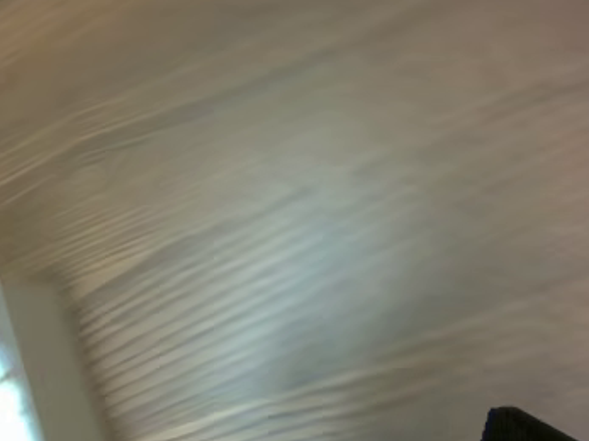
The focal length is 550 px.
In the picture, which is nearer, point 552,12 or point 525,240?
point 525,240

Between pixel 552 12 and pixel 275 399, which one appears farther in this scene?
pixel 552 12

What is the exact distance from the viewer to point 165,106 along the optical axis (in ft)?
1.32

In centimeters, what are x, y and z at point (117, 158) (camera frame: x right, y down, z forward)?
(-13.2, -4.6, 39.8)

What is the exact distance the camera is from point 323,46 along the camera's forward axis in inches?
15.76

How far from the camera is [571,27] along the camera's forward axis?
1.277 ft

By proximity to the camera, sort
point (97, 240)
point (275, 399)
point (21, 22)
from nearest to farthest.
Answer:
point (275, 399), point (97, 240), point (21, 22)

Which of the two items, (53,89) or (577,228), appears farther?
(53,89)

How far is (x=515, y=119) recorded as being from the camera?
382 millimetres

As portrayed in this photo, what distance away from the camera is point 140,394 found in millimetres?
368

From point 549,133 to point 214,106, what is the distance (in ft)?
0.72

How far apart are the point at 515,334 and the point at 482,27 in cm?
20.2

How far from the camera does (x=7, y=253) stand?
1.287 feet

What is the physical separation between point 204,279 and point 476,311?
176 millimetres

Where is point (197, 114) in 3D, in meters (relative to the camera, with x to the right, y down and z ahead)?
(-0.072, -0.077, 0.399)

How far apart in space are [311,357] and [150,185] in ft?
0.54

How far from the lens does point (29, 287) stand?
366 millimetres

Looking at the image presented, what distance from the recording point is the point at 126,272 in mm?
383

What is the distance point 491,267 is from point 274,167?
0.15 meters

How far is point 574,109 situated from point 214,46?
243 millimetres

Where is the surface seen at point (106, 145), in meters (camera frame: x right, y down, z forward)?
(-0.142, -0.057, 0.401)

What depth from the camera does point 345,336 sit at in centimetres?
36.5

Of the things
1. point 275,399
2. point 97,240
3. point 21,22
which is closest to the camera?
point 275,399
